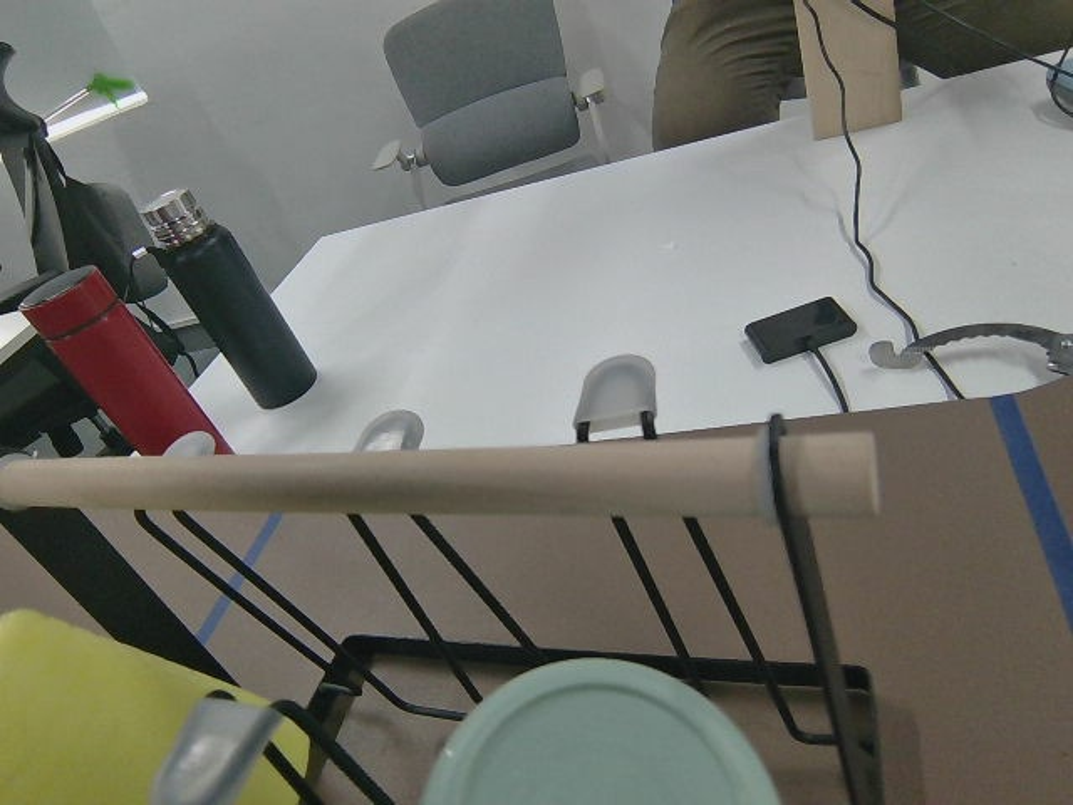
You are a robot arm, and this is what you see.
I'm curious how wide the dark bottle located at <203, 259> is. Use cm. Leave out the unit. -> 6.7
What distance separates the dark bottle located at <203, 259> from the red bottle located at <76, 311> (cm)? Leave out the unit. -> 15.1
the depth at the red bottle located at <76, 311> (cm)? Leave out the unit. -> 59.7
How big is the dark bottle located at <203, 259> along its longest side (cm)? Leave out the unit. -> 23.1
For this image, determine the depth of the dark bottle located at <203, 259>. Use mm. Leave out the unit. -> 726
